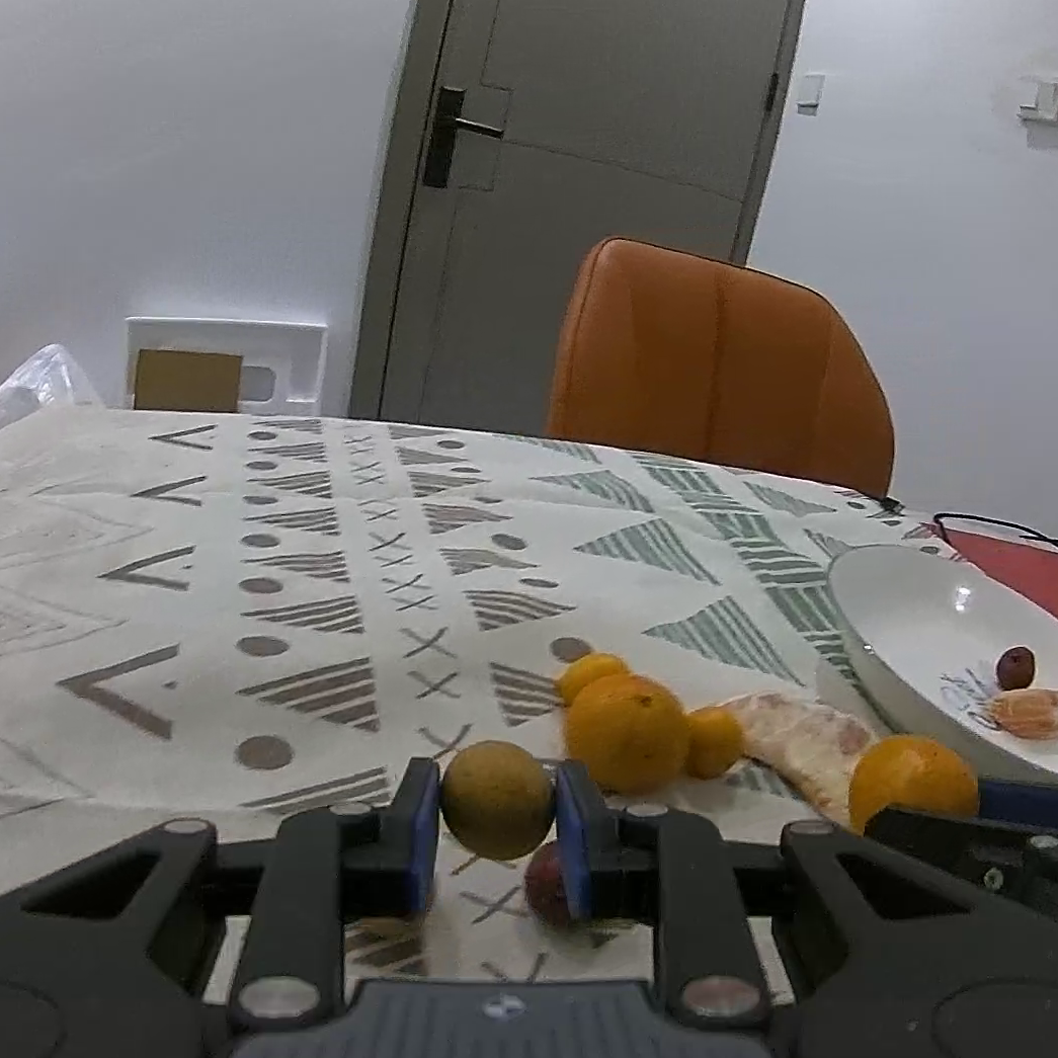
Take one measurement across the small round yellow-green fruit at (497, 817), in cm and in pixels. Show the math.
Actual span ≈ 2.3 cm
Opposite edges: (497, 741), (497, 861)
Span in pixels = 861 - 741 = 120 px
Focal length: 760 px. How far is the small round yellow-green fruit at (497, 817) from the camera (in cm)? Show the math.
Distance from the camera = focal length * actual span / span in pixels = 760 * 2.3 / 120 = 14.6 cm
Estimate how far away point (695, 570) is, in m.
0.403
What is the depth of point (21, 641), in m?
0.246
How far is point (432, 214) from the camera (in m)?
1.500
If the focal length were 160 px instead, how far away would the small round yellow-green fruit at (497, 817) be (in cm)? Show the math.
Distance from the camera = focal length * actual span / span in pixels = 160 * 2.3 / 120 = 3.1 cm
